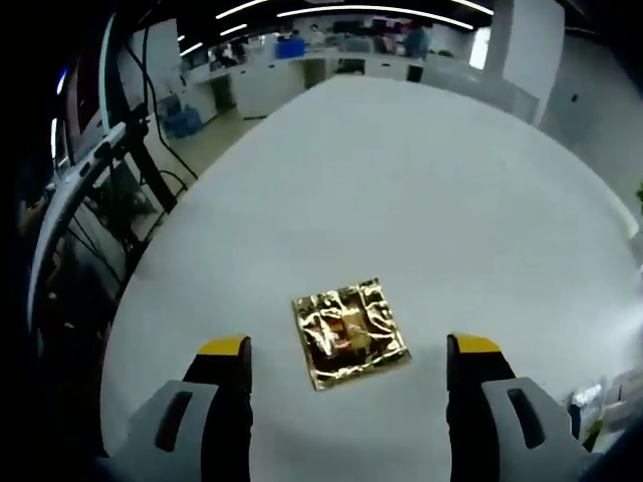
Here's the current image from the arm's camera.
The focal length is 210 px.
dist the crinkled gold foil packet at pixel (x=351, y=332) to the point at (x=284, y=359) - 4.7 cm.
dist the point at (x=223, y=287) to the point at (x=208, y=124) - 328.8 cm.
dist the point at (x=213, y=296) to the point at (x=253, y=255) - 4.9 cm.
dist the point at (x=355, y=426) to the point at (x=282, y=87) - 243.9 cm.
